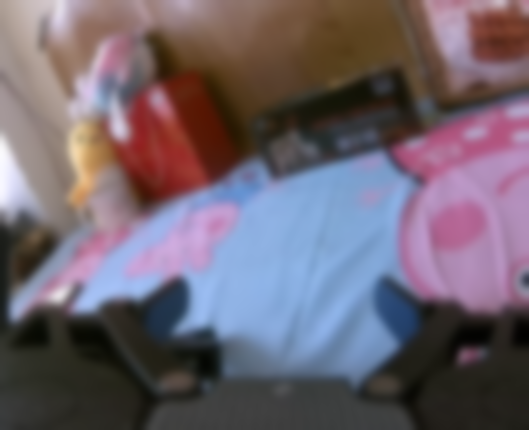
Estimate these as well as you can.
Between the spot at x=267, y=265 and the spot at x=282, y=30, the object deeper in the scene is the spot at x=282, y=30.
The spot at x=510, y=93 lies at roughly 31.8 centimetres from the camera.
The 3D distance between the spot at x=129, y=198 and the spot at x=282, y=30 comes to 40.2 centimetres.
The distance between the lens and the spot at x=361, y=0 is 44.2 centimetres.
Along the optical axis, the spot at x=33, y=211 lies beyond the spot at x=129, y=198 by 19.5 centimetres.
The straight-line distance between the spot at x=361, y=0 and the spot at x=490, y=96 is 24.9 centimetres.
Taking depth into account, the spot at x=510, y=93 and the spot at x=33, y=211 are 105.6 centimetres apart.
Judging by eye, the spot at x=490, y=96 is 33.4 centimetres from the camera.
